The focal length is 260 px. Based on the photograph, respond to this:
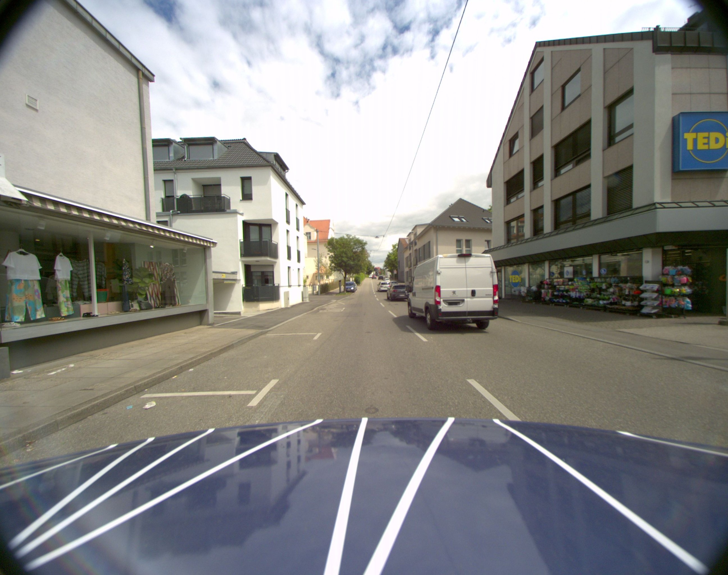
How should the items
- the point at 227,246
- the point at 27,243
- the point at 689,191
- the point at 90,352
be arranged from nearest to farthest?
1. the point at 90,352
2. the point at 27,243
3. the point at 689,191
4. the point at 227,246

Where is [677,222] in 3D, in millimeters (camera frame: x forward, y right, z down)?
(8293, 10122, -2203)

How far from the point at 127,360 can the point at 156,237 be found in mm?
3466

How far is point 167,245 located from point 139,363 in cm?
413

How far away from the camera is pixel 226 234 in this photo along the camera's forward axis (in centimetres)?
1652

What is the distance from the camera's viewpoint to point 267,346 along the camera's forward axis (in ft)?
25.3

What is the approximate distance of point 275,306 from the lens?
699 inches

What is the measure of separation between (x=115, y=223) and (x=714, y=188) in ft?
63.0

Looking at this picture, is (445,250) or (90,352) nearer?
(90,352)

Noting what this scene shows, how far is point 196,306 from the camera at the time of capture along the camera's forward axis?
971 cm

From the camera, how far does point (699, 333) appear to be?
7401 millimetres

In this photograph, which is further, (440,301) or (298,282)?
(298,282)

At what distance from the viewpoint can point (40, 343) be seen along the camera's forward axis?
15.9ft

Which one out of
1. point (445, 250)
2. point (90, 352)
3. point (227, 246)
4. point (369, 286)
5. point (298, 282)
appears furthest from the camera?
point (369, 286)

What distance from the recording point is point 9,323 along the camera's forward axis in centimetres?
494

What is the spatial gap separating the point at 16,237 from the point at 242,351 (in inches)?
232

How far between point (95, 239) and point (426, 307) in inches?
381

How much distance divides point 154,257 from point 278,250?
9.66m

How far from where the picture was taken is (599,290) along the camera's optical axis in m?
11.2

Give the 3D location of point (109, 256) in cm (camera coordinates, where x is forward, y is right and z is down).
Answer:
(807, -808, -107)

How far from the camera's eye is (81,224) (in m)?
5.50

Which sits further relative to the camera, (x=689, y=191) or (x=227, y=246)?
(x=227, y=246)

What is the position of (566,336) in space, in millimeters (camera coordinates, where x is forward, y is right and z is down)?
(7954, 6259, 1432)
